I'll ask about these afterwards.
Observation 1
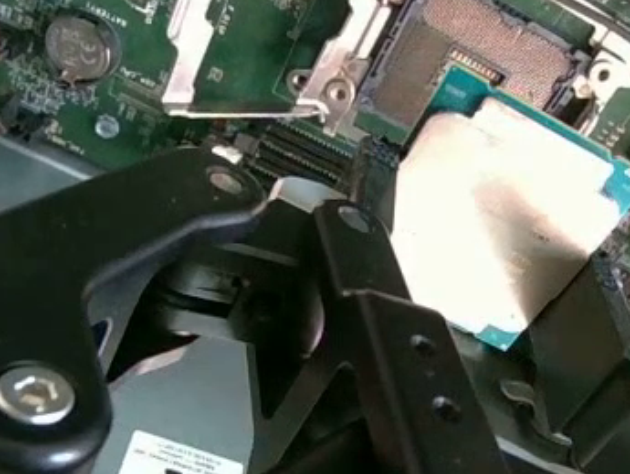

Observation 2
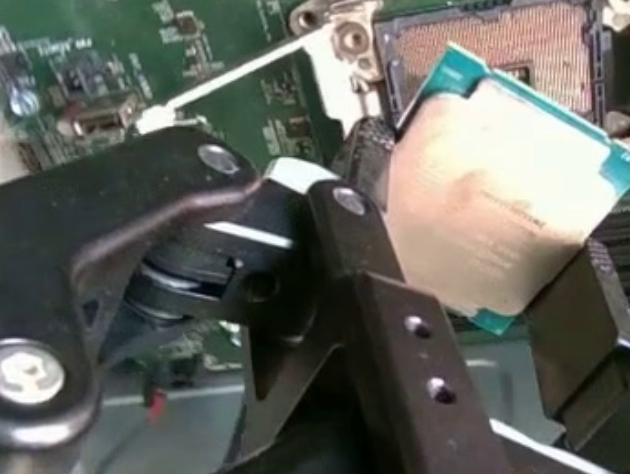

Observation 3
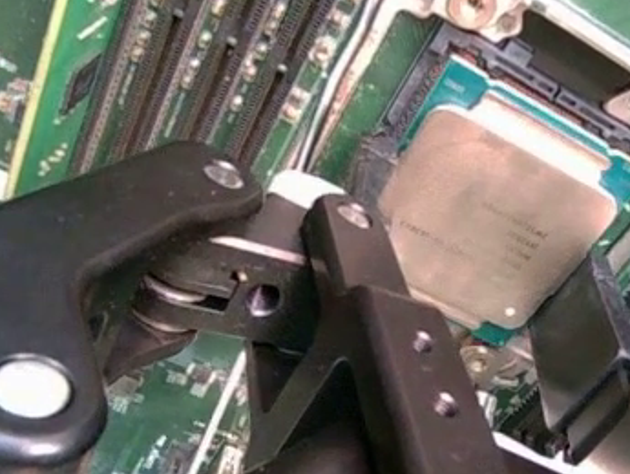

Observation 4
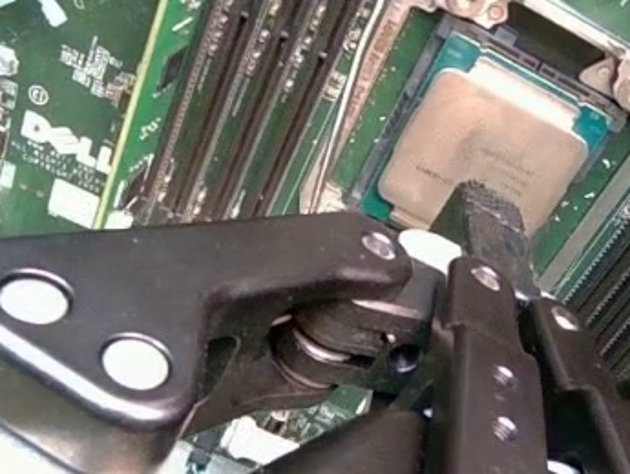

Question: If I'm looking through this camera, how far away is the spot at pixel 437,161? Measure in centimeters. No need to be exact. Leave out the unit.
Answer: 18

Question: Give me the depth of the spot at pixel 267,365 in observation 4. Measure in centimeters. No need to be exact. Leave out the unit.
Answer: 11

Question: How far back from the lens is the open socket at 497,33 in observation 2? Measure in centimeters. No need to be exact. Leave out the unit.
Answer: 19

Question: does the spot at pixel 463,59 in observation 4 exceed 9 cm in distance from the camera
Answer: yes

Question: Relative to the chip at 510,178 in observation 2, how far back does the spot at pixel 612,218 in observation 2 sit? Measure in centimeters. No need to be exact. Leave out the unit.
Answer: 7

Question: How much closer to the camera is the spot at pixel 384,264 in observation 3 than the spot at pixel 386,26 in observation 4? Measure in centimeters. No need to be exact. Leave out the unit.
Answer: 7

